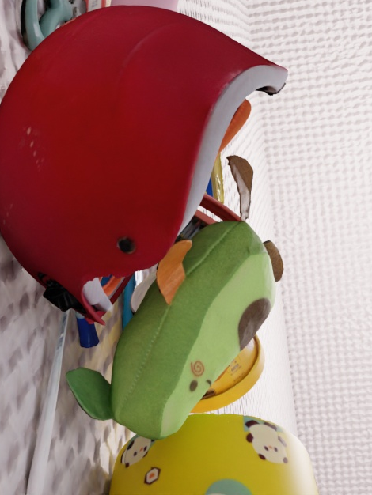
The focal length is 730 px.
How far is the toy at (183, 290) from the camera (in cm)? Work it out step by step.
Opposite edges: (251, 170), (79, 403)
Real size: about 24.1 cm
Size in the image = sqrt((251 - 79)^2 + (403 - 170)^2) = 290 px
Distance = focal length * real size / size in the image = 730 * 24.1 / 290 = 60.7 cm
